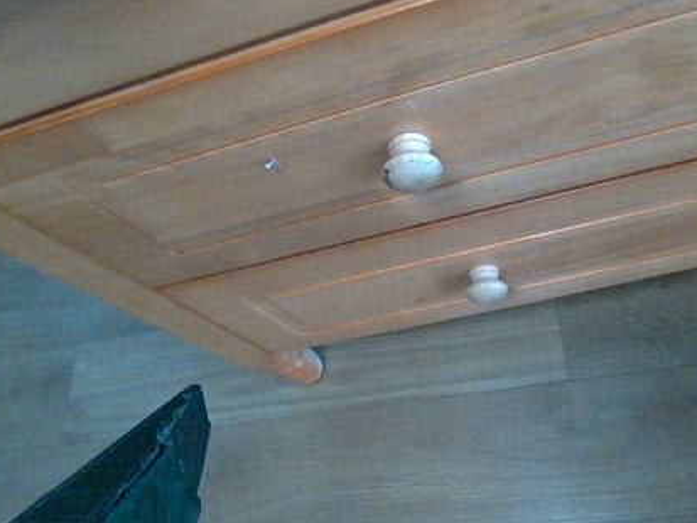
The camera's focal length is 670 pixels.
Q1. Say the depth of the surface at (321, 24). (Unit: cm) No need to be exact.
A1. The surface at (321, 24) sits about 23 centimeters away.

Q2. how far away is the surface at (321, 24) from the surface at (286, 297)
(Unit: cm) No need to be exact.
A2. They're about 23 centimeters apart.

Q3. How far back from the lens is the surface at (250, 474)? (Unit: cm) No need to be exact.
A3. I'd say 62 centimeters.

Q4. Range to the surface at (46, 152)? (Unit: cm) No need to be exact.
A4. 28 centimeters, roughly.

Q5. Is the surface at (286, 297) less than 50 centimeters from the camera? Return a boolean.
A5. True

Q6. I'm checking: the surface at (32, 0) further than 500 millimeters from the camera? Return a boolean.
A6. False

